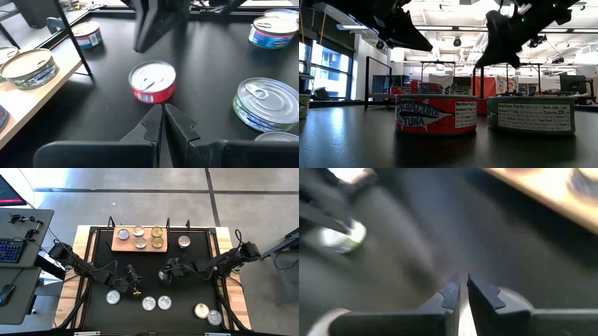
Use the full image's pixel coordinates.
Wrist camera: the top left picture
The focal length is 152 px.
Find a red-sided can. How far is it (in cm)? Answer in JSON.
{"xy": [152, 81], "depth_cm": 25.7}
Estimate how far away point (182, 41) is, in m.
0.409
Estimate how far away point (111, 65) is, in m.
0.367
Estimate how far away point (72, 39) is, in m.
0.289
